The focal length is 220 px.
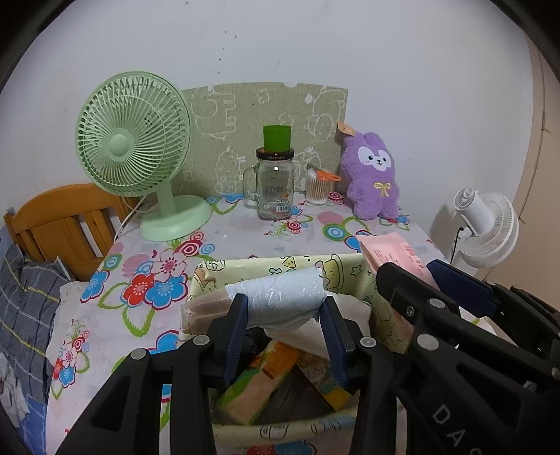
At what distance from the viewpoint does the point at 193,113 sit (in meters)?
0.41

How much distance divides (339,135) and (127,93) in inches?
18.67

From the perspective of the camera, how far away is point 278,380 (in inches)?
5.19

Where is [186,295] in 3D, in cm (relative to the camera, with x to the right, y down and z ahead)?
(-14.0, 7.5, 28.9)

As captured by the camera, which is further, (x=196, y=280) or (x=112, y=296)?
(x=112, y=296)

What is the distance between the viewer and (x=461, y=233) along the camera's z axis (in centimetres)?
53.4

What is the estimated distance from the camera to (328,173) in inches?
17.88

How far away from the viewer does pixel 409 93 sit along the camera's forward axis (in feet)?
1.33

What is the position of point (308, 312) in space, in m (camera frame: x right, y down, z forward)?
(0.014, 0.038, 0.116)

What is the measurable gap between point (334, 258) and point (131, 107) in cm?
33.3

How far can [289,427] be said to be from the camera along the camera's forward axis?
92mm

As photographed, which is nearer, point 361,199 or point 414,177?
point 361,199

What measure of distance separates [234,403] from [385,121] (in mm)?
636

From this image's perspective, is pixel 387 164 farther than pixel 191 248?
Yes

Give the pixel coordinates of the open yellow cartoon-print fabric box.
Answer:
(280, 268)

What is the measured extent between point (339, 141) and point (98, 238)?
0.80 metres

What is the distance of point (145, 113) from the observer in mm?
213

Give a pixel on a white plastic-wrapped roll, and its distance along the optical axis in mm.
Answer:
(280, 296), 115 mm

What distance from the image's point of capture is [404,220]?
1.538ft
